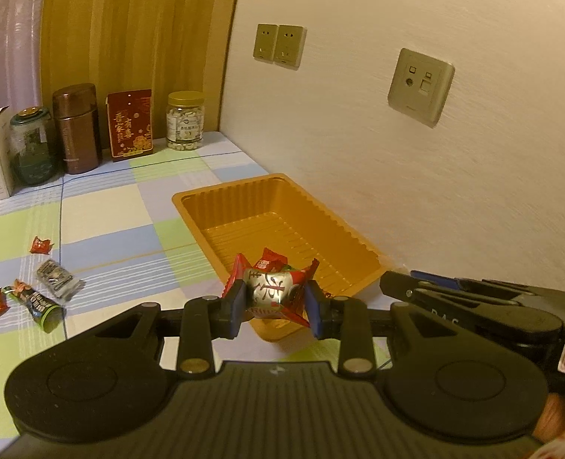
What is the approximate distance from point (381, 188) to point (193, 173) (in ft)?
1.29

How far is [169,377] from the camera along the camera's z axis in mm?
56

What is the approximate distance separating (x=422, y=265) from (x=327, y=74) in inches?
13.88

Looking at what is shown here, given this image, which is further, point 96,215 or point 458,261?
point 96,215

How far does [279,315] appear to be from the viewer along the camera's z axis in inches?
5.82

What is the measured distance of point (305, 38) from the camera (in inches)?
17.02

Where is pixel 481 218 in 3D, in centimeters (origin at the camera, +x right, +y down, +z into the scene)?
(25.4, -1.1, 29.0)

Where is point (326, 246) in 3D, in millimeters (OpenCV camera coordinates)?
(68, 27, 435)

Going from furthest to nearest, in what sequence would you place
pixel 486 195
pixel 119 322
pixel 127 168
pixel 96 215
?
1. pixel 127 168
2. pixel 96 215
3. pixel 486 195
4. pixel 119 322

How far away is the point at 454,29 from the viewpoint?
0.758 ft

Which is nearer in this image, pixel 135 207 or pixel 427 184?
pixel 427 184

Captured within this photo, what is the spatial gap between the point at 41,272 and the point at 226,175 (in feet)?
1.40

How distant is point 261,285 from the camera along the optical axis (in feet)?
0.50

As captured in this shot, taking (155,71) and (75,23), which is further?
(155,71)

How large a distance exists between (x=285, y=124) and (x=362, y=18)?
0.28 m

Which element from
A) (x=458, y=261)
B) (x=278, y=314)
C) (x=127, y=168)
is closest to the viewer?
(x=278, y=314)

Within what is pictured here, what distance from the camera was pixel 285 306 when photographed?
146 mm

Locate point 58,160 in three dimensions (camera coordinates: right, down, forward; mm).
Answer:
(-520, -154, 478)

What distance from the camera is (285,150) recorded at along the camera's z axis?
1.881 feet

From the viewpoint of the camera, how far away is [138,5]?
1.389 ft

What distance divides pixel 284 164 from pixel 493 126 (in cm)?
42.5

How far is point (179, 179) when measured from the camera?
1.807 ft

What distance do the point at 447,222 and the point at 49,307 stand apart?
53.3 cm
